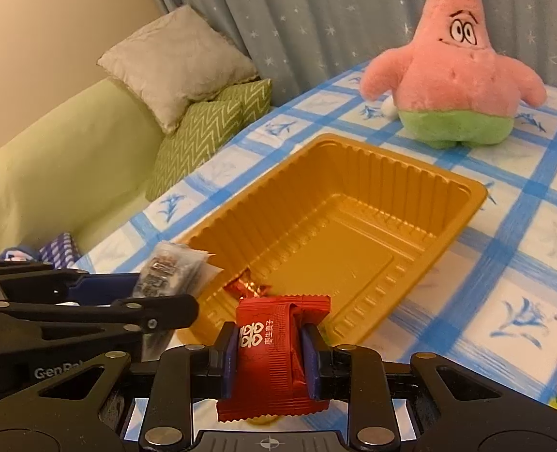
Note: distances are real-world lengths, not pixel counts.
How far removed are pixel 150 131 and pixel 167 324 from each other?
3.878ft

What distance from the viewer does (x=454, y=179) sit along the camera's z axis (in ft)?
0.978

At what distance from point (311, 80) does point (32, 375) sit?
1143mm

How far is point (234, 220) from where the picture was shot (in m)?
0.371

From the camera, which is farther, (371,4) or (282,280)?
(371,4)

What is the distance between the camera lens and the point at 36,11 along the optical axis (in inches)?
40.10

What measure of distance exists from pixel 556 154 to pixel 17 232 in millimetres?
1435

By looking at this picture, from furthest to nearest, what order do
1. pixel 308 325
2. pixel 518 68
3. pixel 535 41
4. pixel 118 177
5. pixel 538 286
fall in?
pixel 118 177
pixel 535 41
pixel 518 68
pixel 538 286
pixel 308 325

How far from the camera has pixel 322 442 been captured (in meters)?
0.055

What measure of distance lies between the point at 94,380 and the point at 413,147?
464 millimetres

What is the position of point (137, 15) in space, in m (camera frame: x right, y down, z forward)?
(-0.599, -0.924, 1.294)

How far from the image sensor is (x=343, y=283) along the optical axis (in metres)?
0.332

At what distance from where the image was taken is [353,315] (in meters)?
0.303

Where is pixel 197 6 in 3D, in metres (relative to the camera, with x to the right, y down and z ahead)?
(-0.310, -0.867, 1.207)

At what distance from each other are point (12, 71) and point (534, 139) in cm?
161.9

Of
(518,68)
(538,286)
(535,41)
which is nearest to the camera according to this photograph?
(538,286)

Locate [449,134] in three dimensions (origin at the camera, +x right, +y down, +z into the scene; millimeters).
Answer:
(204, -112, 391)

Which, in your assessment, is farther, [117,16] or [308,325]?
[117,16]

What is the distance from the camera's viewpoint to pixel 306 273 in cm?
35.5

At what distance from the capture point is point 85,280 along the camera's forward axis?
18.3 cm

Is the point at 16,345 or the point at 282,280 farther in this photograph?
the point at 282,280

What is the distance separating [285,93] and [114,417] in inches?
50.43

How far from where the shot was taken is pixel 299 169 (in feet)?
1.314
